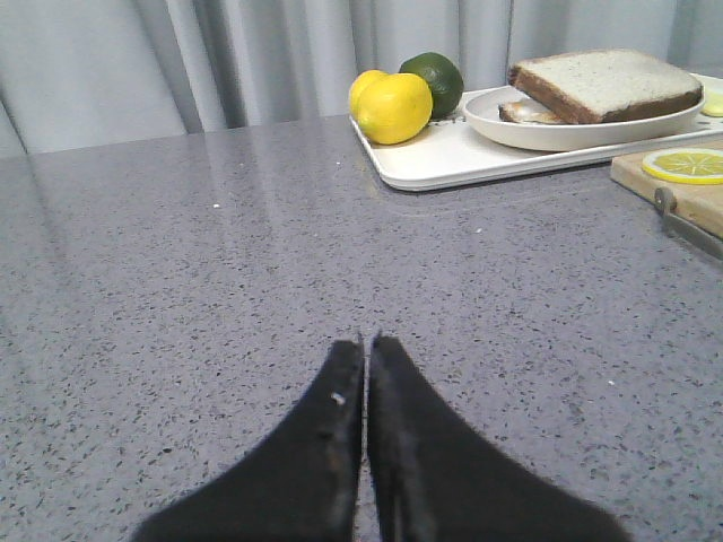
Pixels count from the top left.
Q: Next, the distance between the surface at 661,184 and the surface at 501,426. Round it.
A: 22 cm
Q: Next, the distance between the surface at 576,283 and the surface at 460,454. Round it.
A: 22 cm
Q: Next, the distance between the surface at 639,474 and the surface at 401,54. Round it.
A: 61 cm
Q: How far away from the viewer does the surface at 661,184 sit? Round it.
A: 34 cm
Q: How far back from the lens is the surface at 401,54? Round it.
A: 70 cm
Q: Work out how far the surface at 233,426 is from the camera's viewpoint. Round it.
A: 22 cm
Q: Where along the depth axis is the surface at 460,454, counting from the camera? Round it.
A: 7 cm
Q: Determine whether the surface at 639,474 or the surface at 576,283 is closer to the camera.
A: the surface at 639,474
